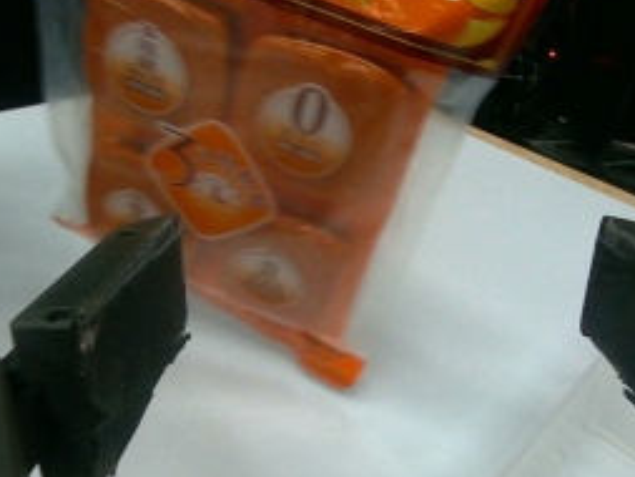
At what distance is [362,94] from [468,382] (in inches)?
7.79

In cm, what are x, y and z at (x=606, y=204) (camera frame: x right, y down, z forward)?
(26.7, -3.1, 49.6)

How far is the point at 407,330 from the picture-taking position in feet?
1.137

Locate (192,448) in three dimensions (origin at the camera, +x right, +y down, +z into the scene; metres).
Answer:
(-0.061, 0.102, 0.271)

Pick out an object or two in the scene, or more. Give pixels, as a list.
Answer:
- packet (287, 111)

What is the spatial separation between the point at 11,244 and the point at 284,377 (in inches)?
8.85

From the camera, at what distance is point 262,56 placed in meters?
0.196

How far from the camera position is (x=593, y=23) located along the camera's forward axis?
77.37 inches

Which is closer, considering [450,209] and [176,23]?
[176,23]

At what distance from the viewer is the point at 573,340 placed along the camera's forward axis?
0.349 meters

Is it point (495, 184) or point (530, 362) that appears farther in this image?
point (495, 184)

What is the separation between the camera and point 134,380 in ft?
0.262

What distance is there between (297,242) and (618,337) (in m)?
0.158

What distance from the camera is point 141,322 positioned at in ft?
0.265

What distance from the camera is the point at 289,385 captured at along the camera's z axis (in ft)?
1.001

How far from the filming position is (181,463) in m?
0.264

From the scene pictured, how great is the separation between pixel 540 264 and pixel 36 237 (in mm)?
374

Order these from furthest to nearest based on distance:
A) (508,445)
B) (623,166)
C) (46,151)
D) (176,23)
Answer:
(623,166) → (46,151) → (508,445) → (176,23)
